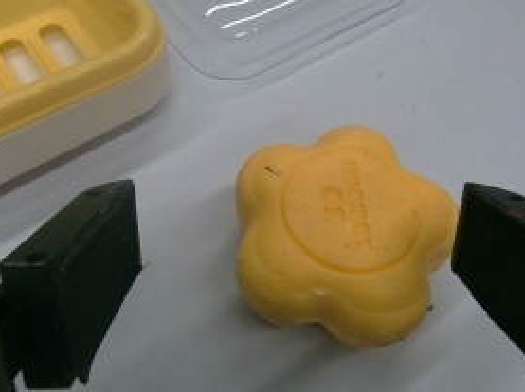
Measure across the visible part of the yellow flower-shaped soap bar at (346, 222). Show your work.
True span ~ 6.1 cm
Opposite edges: (346, 127), (346, 343)
Span in the image = 343 - 127 = 216 px
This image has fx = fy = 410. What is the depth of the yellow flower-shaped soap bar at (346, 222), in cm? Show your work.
Depth = focal length * true span / span in the image = 410 * 6.1 / 216 = 11.6 cm
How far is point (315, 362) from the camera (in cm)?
12.0
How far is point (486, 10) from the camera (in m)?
0.21
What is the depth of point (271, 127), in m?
0.17
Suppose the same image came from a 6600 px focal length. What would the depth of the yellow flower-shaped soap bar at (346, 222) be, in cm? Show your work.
Depth = focal length * true span / span in the image = 6600 * 6.1 / 216 = 186.4 cm
